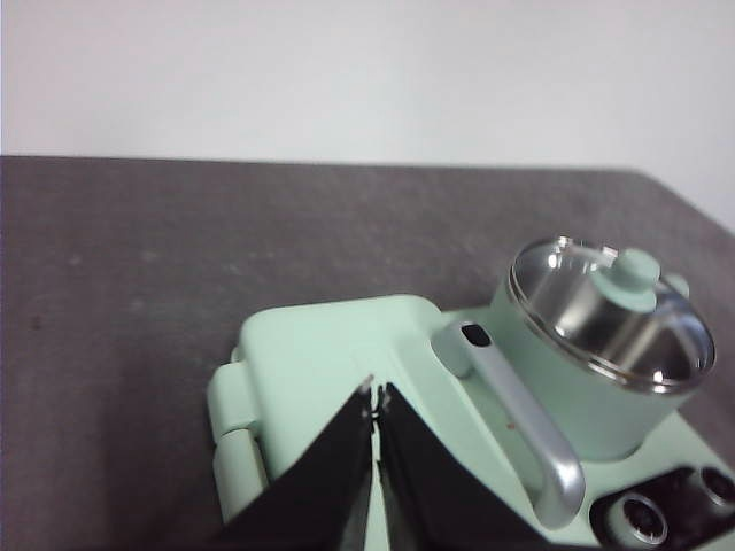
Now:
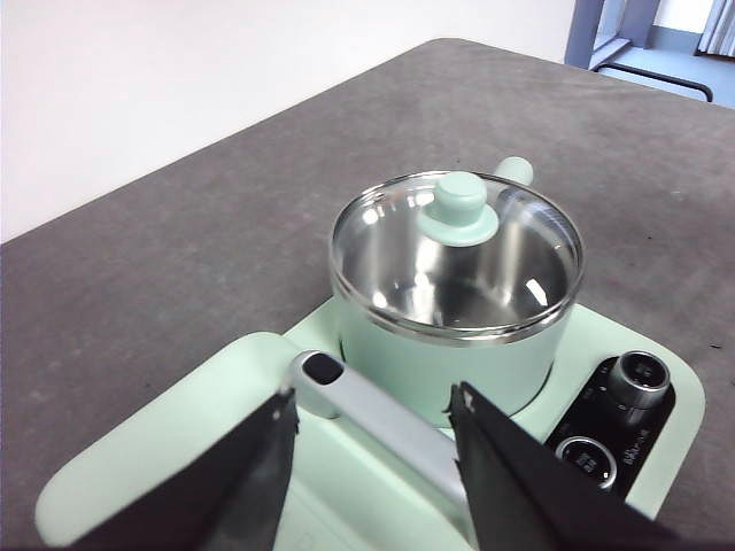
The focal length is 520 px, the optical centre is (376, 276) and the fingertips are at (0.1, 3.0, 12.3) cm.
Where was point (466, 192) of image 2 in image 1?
[643, 268]
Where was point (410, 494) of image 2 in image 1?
[501, 455]
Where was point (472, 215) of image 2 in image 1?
[639, 288]
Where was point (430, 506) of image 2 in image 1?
[513, 471]
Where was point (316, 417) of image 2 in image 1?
[448, 371]
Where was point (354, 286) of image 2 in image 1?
[523, 292]
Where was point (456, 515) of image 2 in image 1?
[534, 487]
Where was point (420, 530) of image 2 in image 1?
[500, 481]
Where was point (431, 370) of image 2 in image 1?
[553, 379]
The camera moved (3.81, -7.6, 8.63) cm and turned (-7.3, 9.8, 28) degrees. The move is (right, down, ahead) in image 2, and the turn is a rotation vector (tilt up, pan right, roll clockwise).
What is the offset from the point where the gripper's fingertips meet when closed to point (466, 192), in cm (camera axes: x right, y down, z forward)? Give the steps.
In image 1: (643, 268)
Lens distortion: small
With the camera's turn undone = (643, 268) rotated by (7.3, -9.8, -28) degrees = (498, 107)
Shift in y = 107 - 192 = -85 px
Pixels from centre = 107 - 276 = -169 px
Depth = (focal length * move down - pixels from centre * move ahead) / shift = (520 * (-7.6) - (-169) * 8.63) / (-85) = (-3952 - (-1458.47)) / (-85) = -2493.53 / (-85) = 29.3 cm
Right of the camera = (x - centre x) * depth / focal length = (466 - 376) * 29.3 / 520 = 5.1 cm
Down from the camera = (y - centre y) * depth / focal length = (192 - 276) * 29.3 / 520 = -4.7 cm
Offset = (right, down, depth) - fingertips = (5.1, -4.7, 29.3) - (0.1, 3.0, 12.3) = (5.0, -7.7, 17.0) cm
Would closing now pinch that exact spot? no
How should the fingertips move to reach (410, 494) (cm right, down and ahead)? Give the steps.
In image 1: (501, 455)
Lens distortion: small
With the camera's turn undone = (501, 455) rotated by (7.3, -9.8, -28) degrees = (460, 328)
Shift in y = 328 - 494 = -166 px
Pixels from centre = 328 - 276 = 52 px
Depth = (focal length * move down - pixels from centre * move ahead) / shift = (520 * (-7.6) - 52 * 8.63) / (-166) = (-3952 - 448.76) / (-166) = -4400.76 / (-166) = 26.5 cm
Right of the camera = (x - centre x) * depth / focal length = (410 - 376) * 26.5 / 520 = 1.7 cm
Down from the camera = (y - centre y) * depth / focal length = (494 - 276) * 26.5 / 520 = 11.1 cm
Offset = (right, down, depth) - fingertips = (1.7, 11.1, 26.5) - (0.1, 3.0, 12.3) = (1.6, 8.1, 14.2) cm
Would closing now pinch that exact spot? no
